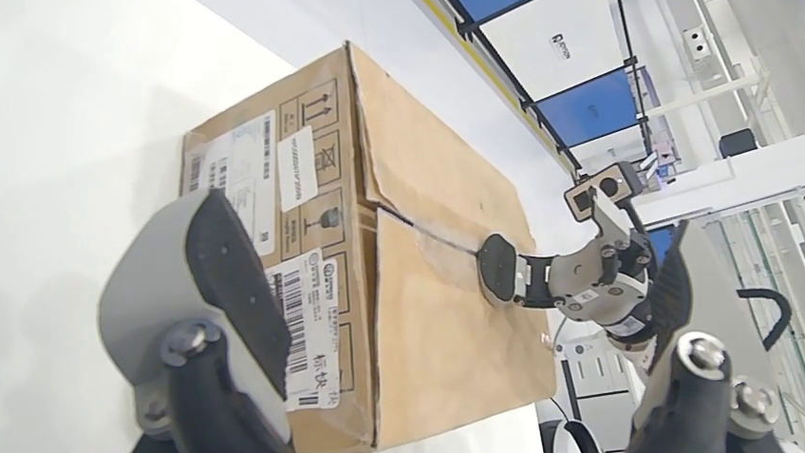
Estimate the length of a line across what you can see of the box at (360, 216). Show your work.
True span ≈ 24.6 cm
Opposite edges: (296, 73), (454, 427)
Span in pixels = √((454 - 296)² + (427 - 73)²) = 388 px
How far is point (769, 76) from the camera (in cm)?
622.7
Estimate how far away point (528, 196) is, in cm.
372.9
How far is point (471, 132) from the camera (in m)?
2.930
